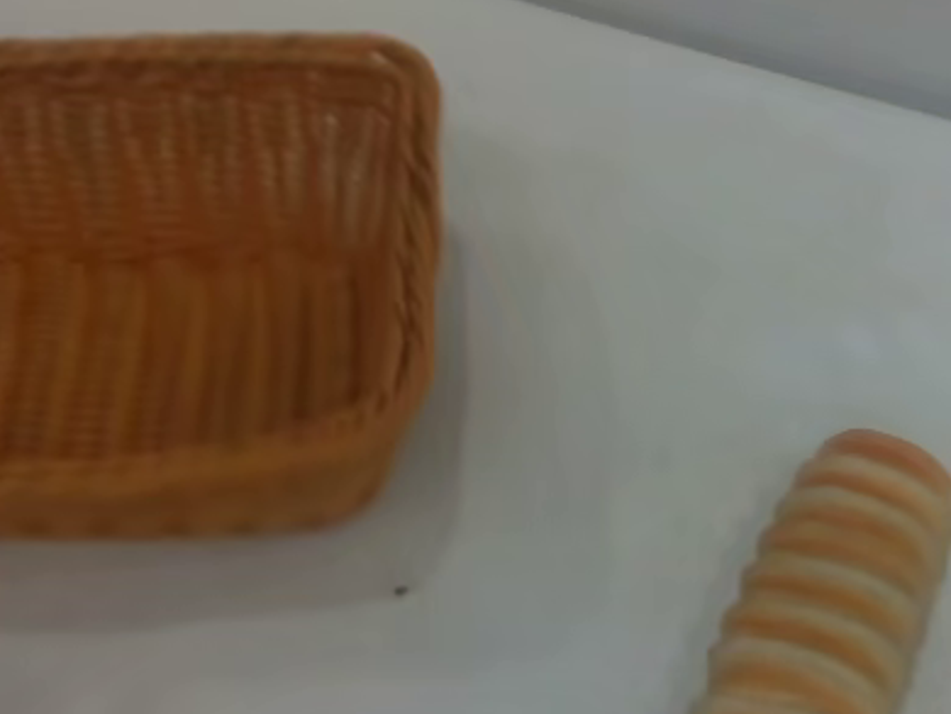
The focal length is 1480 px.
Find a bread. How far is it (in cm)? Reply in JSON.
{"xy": [827, 622], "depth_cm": 48.4}
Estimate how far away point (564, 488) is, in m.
0.564
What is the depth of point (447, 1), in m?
0.740
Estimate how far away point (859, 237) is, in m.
0.648
